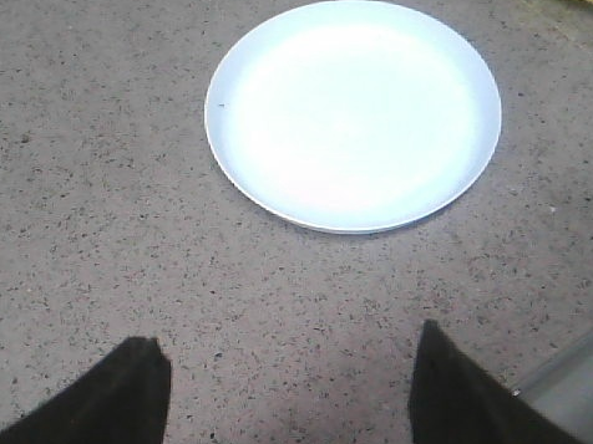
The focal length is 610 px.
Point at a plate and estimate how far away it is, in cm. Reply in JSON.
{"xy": [354, 113], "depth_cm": 39.6}
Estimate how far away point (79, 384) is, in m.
0.10
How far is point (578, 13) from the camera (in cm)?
43.7
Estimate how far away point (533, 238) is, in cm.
35.3
